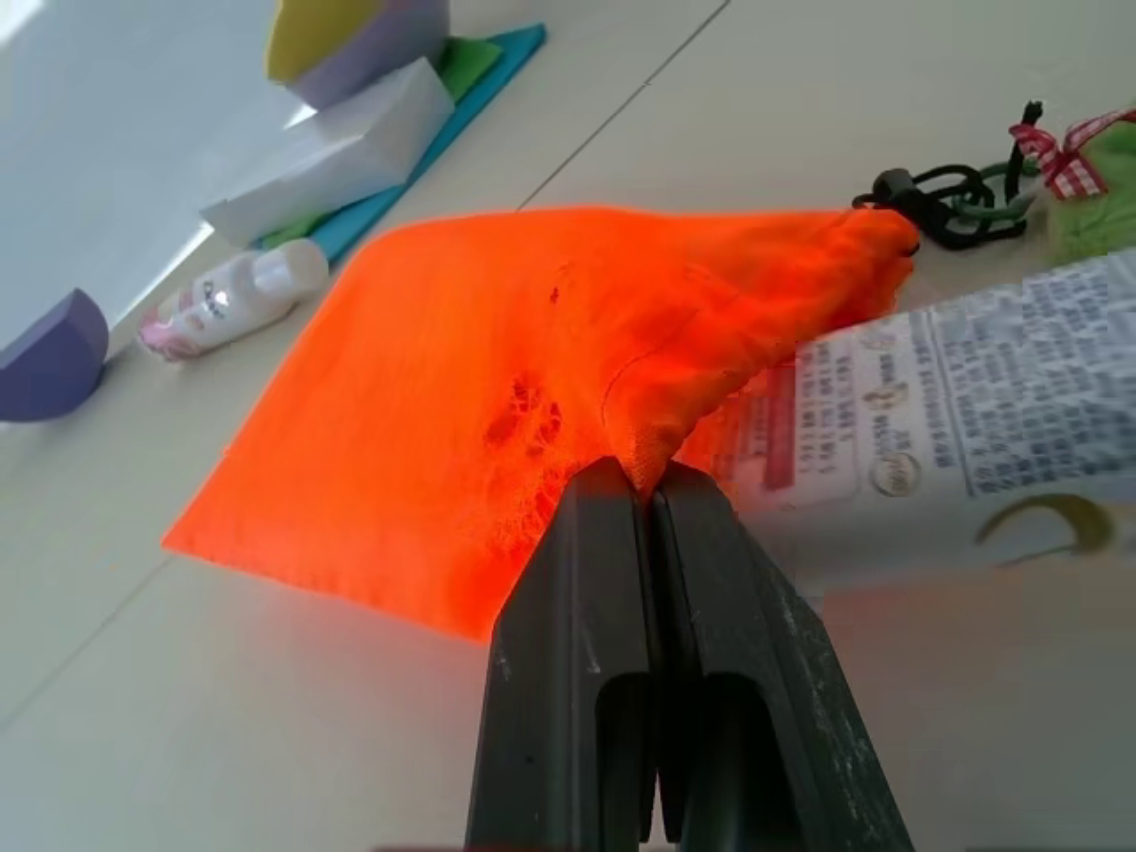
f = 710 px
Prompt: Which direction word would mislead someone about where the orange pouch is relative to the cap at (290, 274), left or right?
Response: left

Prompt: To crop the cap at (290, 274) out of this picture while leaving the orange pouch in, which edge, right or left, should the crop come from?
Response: left

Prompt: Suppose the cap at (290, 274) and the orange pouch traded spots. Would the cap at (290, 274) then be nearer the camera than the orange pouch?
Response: yes

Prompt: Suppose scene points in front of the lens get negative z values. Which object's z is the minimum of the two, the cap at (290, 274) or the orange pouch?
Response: the cap

